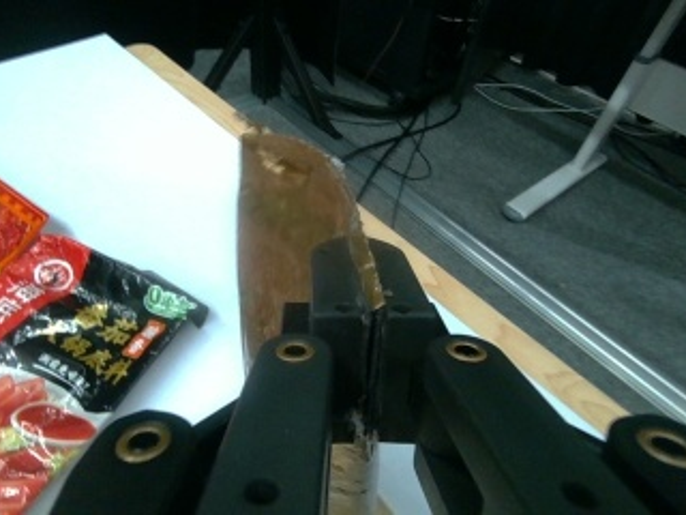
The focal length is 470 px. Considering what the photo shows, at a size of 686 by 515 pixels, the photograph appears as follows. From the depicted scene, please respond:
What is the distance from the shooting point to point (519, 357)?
0.373 metres

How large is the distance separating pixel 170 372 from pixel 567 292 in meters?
1.181

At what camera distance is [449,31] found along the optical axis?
160.2cm

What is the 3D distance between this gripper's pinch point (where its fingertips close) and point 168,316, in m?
0.245

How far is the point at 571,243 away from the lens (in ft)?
4.556

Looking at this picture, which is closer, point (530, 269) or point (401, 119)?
point (530, 269)

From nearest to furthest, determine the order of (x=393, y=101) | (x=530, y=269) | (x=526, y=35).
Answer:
(x=530, y=269) < (x=393, y=101) < (x=526, y=35)

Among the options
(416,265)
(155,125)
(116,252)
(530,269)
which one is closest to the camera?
(116,252)

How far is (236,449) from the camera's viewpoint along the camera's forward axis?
0.052 m

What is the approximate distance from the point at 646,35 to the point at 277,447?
2106mm

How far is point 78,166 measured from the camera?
44.6cm

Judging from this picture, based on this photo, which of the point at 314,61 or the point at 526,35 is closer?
the point at 314,61

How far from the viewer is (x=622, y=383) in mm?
1117

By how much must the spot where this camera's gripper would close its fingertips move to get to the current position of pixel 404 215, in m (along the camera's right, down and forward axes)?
(0.177, -0.129, 1.278)

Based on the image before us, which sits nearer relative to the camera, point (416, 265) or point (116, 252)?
point (116, 252)

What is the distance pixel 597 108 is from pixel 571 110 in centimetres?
11.2

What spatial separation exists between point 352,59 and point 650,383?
1229 mm

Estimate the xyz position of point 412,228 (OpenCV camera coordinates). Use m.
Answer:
(0.197, -0.083, 1.361)

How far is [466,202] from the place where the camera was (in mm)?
1455

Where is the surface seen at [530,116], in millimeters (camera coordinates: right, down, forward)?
(698, -526, 1799)

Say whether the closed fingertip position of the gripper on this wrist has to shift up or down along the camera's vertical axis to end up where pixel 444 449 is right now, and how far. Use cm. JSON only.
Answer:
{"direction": "down", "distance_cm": 2.4}

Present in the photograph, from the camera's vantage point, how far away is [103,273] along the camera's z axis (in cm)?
33.8

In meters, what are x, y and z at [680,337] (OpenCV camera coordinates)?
(0.831, 0.199, 1.215)

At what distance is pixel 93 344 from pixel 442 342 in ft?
0.993

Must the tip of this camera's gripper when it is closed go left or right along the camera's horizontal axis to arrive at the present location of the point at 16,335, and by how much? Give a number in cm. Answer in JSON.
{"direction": "left", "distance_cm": 22.0}

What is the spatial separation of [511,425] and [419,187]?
1455mm

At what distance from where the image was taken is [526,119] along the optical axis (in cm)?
178.2
